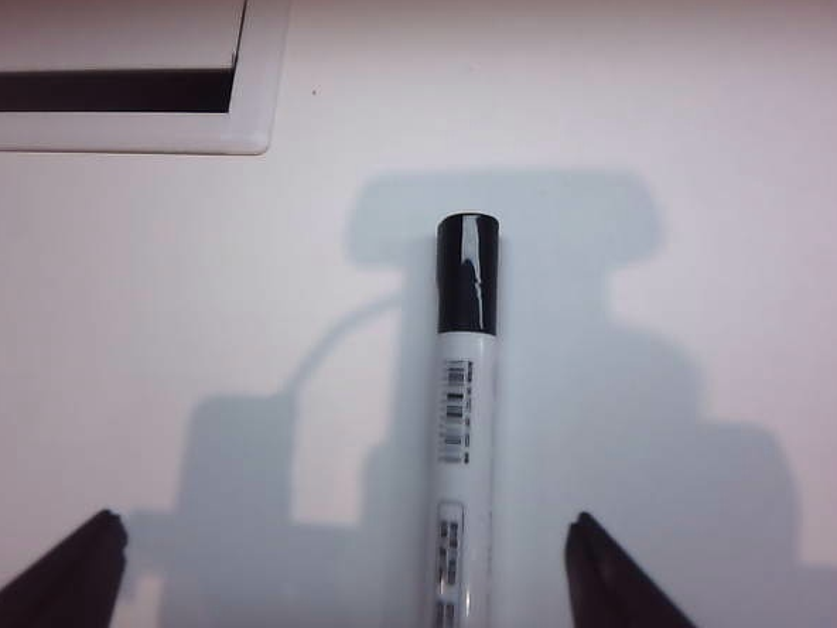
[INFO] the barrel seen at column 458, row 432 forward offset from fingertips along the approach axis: 5.1 cm
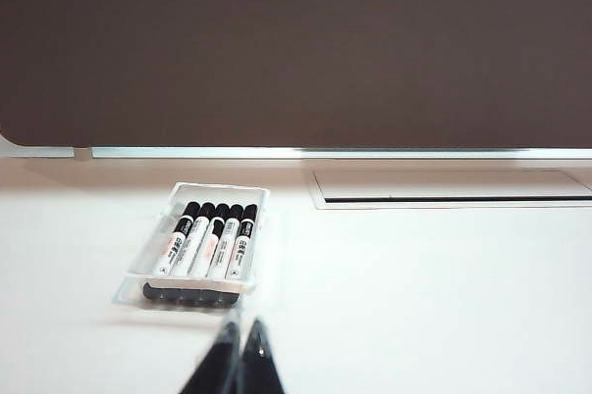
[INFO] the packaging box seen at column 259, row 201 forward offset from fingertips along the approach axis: 34.5 cm
